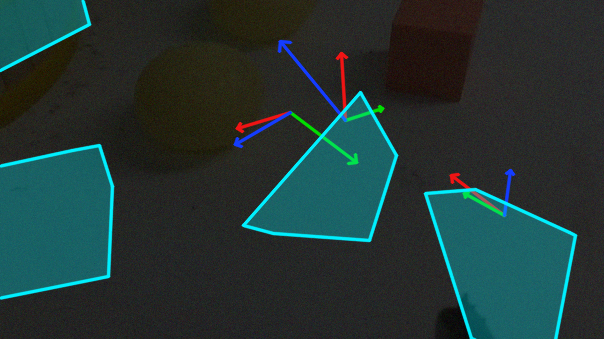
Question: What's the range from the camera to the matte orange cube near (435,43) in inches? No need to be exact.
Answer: Approximately 13 inches.

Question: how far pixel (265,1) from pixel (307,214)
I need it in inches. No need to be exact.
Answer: About 5 inches, straight-line.

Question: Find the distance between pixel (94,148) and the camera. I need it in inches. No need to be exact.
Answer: 13 inches from the camera.

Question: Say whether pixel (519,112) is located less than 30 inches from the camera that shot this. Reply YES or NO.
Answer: YES

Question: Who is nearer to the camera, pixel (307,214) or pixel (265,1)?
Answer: Pixel (307,214) is nearer the lens.

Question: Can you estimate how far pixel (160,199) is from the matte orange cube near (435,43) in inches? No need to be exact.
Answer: Best guess: 5 inches.

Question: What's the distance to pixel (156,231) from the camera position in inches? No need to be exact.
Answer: It's roughly 11 inches from the lens.

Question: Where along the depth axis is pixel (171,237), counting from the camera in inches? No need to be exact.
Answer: Maybe 11 inches.

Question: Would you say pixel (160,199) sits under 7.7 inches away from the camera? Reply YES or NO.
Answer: NO

